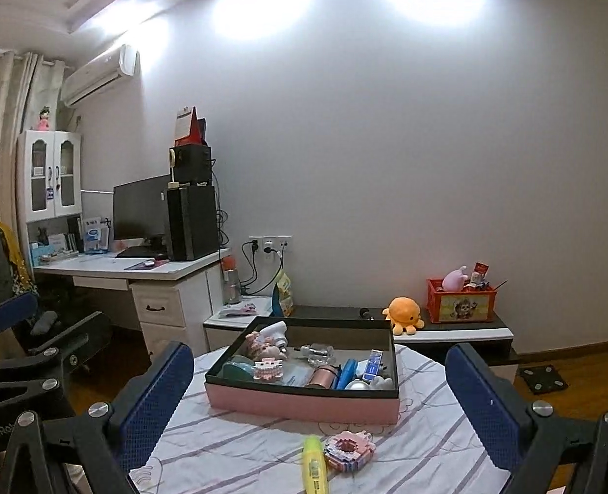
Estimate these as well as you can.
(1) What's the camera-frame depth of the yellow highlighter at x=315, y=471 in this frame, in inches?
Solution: 10.4in
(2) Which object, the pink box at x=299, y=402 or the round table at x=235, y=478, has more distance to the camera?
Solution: the pink box
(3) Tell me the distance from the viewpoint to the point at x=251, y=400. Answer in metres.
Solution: 0.383m
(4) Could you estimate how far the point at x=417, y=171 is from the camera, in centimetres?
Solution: 140.9cm
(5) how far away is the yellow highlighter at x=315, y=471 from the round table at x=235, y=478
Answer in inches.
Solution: 3.6in
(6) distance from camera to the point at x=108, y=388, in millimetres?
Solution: 1406mm
